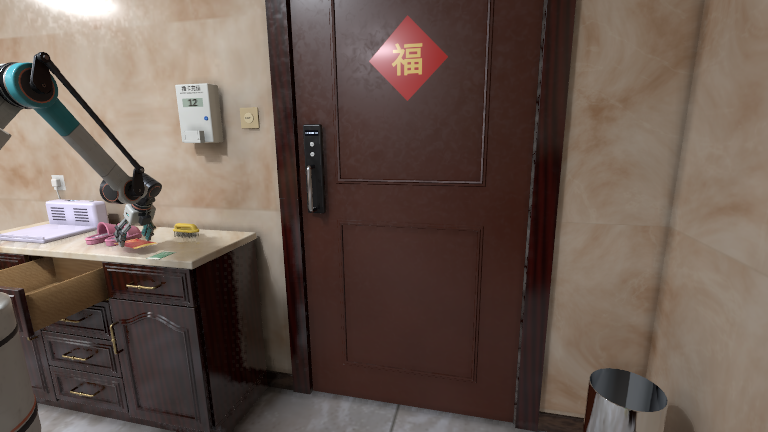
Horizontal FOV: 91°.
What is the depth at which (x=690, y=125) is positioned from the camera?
1.217 meters

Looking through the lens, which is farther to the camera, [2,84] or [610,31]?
[610,31]

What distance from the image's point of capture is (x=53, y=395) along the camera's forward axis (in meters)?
1.673

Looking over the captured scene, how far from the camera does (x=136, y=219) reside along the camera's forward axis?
1370 millimetres

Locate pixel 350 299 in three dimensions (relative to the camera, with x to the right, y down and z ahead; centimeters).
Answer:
(-14.9, 37.2, 168.7)

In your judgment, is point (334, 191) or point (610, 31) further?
point (334, 191)

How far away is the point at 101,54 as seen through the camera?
5.653 feet

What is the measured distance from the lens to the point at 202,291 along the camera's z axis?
4.595ft

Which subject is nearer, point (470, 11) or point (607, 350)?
point (470, 11)

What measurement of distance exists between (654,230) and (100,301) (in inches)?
81.38

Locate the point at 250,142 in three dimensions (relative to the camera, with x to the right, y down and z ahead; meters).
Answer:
(-0.578, -0.318, 1.639)

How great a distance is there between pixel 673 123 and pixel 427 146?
82.0 centimetres

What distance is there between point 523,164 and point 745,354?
31.42 inches

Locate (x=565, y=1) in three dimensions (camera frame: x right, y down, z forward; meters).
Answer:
(0.594, -0.701, 1.237)

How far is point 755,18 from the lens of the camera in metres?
0.946

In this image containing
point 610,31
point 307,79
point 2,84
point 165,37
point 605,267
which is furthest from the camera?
point 165,37

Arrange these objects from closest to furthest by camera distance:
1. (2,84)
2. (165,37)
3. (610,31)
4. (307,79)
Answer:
1. (2,84)
2. (610,31)
3. (307,79)
4. (165,37)

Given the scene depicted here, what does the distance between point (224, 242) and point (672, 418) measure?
1.731 m

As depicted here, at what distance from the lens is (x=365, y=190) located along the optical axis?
1561 millimetres

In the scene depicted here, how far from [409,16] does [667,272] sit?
50.79 inches

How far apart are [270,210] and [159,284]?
51.6 centimetres

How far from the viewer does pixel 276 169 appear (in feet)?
5.371

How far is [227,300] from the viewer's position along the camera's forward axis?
1546 millimetres
